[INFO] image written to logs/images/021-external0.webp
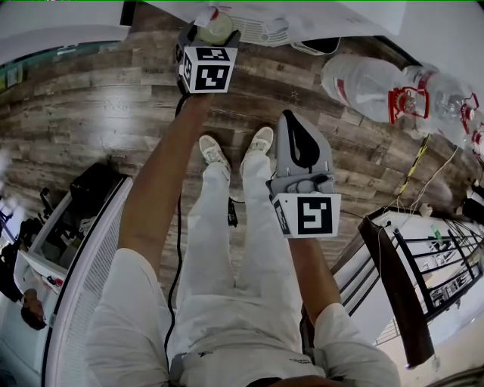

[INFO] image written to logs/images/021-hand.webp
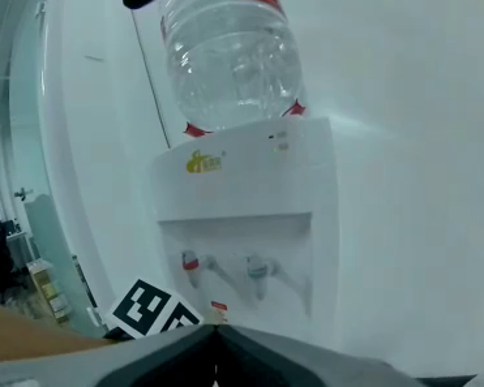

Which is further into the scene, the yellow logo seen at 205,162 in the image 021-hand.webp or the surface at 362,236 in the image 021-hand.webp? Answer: the surface at 362,236 in the image 021-hand.webp
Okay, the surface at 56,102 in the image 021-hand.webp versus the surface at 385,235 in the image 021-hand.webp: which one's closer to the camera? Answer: the surface at 385,235 in the image 021-hand.webp
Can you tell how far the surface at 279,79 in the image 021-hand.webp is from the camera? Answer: 30.5 cm
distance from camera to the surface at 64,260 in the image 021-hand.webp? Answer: 58.4 cm
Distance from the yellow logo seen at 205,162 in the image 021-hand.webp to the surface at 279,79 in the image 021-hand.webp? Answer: 18.9 cm
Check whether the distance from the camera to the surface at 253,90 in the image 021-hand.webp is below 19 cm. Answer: no
